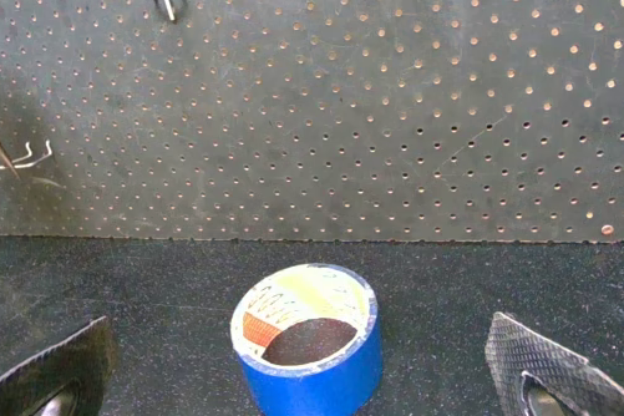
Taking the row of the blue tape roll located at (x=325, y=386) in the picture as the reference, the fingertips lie above it.
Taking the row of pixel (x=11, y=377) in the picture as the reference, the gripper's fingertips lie above it.
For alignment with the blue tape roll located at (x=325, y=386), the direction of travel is right.
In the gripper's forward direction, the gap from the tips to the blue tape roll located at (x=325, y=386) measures 7.2 cm.
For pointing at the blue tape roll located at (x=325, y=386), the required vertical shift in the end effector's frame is down.
